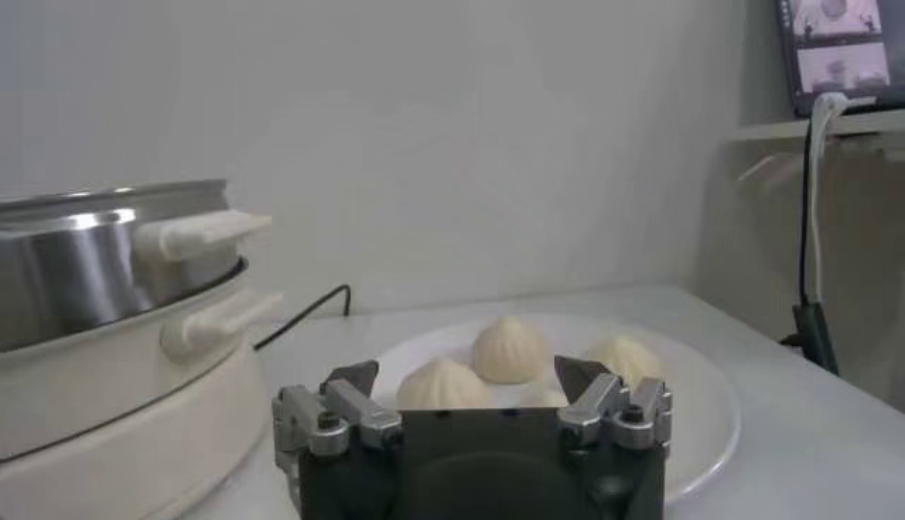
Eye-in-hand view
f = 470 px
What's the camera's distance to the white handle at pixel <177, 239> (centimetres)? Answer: 27.7 centimetres
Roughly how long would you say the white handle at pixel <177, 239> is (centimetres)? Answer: 8.3 centimetres
